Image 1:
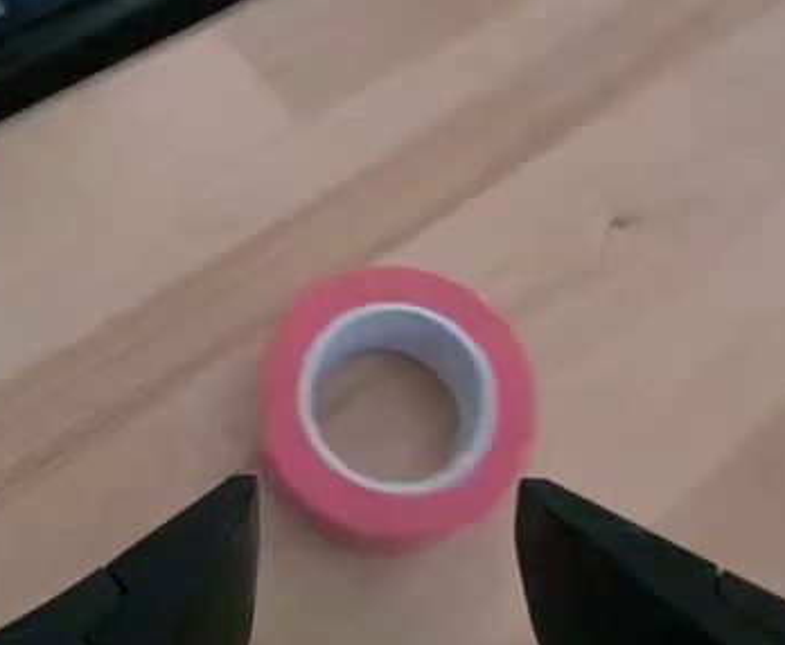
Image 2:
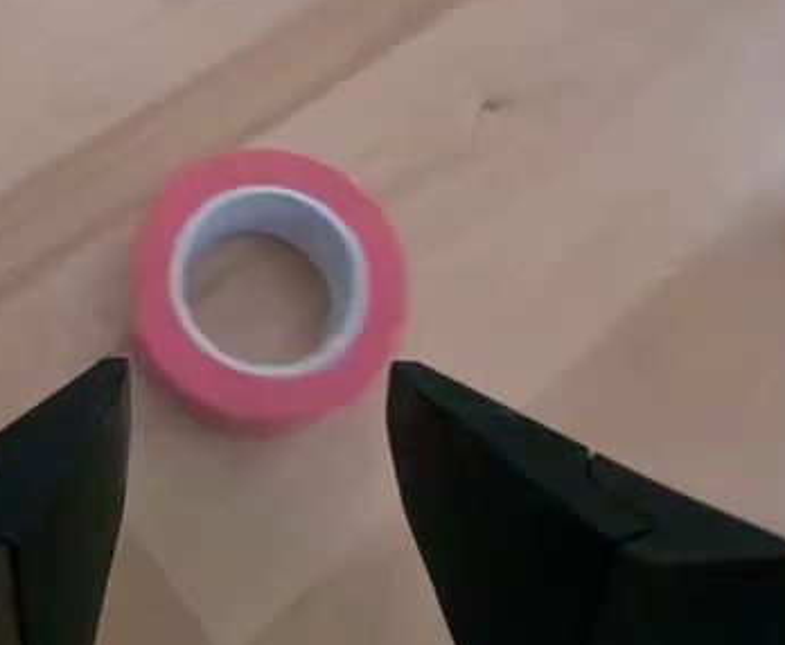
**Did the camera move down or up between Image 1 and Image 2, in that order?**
down

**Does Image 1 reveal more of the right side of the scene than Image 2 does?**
no

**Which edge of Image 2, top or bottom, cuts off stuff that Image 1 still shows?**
top

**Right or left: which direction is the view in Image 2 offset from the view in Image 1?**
right

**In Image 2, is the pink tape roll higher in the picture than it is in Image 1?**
yes

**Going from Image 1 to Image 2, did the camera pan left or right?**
right

